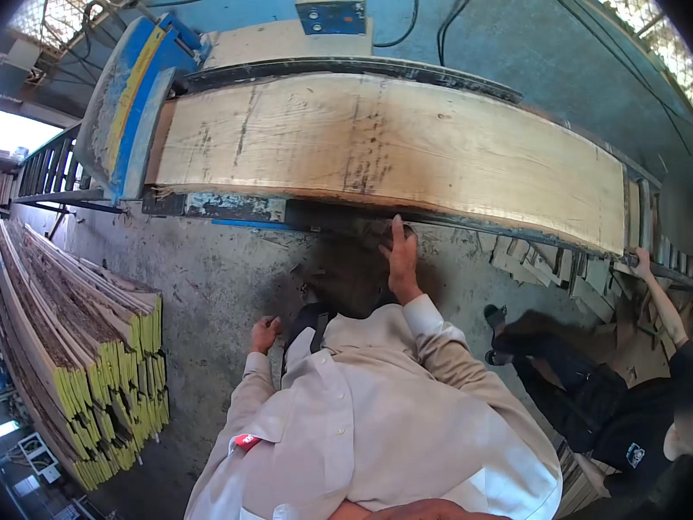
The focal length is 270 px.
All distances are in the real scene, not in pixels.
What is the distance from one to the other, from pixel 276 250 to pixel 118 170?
3.525 feet

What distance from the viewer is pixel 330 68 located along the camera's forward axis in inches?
20.54

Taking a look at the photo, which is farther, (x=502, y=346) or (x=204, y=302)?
(x=204, y=302)

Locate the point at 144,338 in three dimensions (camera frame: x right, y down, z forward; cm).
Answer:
(-132.8, 52.0, 132.1)

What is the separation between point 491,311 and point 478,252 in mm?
372

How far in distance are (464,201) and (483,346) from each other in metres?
1.205

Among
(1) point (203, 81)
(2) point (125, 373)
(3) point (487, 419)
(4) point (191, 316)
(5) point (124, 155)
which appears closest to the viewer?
(3) point (487, 419)

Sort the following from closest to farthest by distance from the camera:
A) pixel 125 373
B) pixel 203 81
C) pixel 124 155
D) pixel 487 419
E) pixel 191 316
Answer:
1. pixel 487 419
2. pixel 124 155
3. pixel 203 81
4. pixel 125 373
5. pixel 191 316

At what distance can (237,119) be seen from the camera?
0.566m

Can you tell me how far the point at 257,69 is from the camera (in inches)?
21.05

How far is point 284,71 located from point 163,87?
1.072ft

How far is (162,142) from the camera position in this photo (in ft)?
1.929

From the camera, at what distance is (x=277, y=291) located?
1519 millimetres

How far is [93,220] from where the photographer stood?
1665mm

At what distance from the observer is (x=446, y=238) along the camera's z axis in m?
1.395

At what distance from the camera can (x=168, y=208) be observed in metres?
0.625

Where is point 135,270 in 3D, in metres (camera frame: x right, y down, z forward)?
(-1.665, 0.082, 1.610)

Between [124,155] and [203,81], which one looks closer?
[124,155]

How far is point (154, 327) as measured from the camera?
4.717 ft

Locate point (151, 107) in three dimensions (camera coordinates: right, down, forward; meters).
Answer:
(-0.499, -0.396, 0.457)

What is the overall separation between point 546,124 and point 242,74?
2.718 feet

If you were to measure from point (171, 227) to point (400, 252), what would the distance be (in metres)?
1.728

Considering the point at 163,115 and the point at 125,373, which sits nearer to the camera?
the point at 163,115
